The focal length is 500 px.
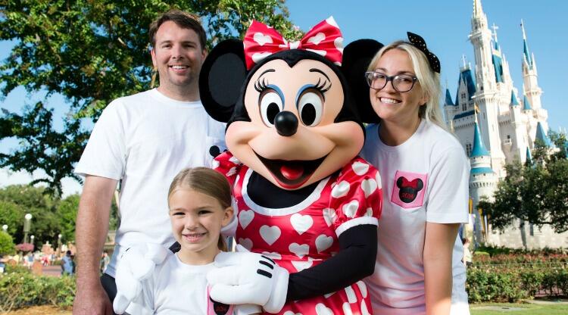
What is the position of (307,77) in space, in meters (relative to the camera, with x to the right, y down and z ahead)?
(0.12, -0.40, 2.50)

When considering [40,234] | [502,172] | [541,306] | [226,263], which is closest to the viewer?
[226,263]

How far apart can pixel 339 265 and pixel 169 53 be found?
175 cm

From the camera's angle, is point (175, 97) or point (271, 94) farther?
point (175, 97)

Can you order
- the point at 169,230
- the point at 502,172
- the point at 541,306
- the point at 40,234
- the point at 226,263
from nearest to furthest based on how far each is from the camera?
the point at 226,263 → the point at 169,230 → the point at 541,306 → the point at 40,234 → the point at 502,172

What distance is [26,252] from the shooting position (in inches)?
1657

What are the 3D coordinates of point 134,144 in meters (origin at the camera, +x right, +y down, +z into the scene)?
(-0.86, -0.08, 2.87)

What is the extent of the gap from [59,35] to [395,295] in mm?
10741

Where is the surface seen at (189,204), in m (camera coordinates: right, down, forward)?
(-0.41, 0.20, 2.15)

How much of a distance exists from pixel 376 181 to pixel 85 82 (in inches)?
426

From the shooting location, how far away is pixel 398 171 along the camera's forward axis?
2574mm

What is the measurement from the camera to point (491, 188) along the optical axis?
56.5 m

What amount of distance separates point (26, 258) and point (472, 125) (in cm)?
6333

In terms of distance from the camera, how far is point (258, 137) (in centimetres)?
245

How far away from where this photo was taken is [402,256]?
2.56m

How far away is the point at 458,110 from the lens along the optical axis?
7962cm

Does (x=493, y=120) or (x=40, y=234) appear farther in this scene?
(x=493, y=120)

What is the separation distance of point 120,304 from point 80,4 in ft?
34.4

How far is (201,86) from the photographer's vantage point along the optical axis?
296 centimetres

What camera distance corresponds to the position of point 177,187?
2199 millimetres

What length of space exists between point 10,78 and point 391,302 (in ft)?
37.9

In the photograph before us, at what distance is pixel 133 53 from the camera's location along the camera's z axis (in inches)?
461

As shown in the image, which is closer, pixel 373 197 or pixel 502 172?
pixel 373 197
